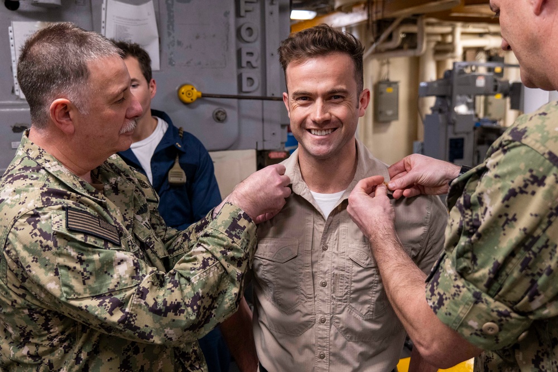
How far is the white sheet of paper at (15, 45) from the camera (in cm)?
222.1
